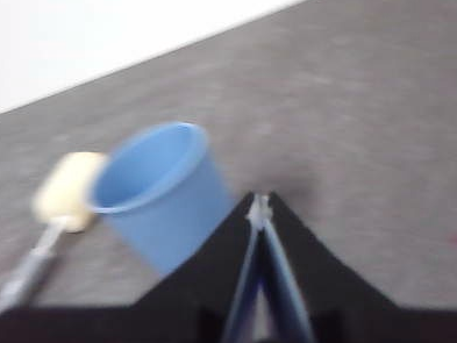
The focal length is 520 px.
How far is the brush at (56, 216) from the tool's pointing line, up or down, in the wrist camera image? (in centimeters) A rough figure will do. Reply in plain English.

19 cm down.

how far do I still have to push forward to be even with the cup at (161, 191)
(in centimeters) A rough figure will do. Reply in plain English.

Around 14 cm to go.

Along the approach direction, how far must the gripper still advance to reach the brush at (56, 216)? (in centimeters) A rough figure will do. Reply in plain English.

29 cm forward.

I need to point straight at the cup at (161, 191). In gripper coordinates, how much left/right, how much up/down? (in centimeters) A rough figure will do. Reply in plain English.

You'd move 6 cm left and 8 cm down.

